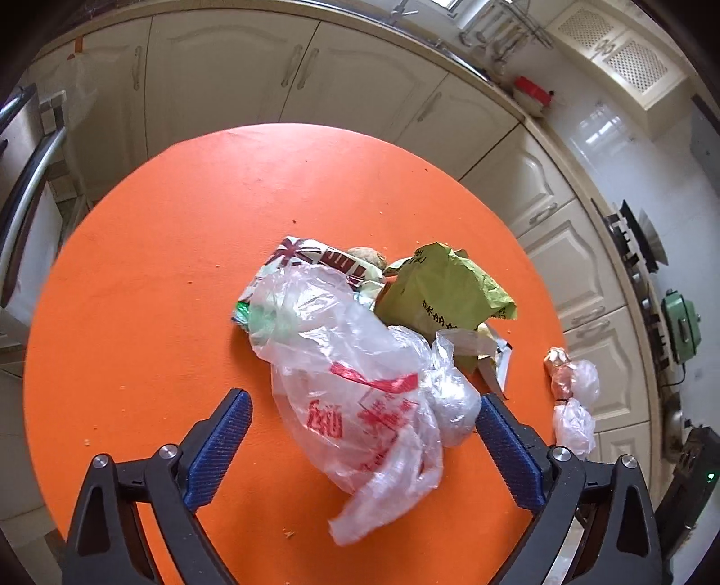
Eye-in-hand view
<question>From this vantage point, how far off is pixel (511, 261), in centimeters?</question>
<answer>31.1 centimeters</answer>
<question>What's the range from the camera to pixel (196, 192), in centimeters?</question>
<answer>16.6 centimeters</answer>
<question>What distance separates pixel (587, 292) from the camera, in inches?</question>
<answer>27.9 inches</answer>
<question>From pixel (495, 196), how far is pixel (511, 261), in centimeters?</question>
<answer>89.1 centimeters</answer>
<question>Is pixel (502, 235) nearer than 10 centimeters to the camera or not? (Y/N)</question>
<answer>N</answer>
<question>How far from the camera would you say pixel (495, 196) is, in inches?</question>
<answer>39.1 inches</answer>
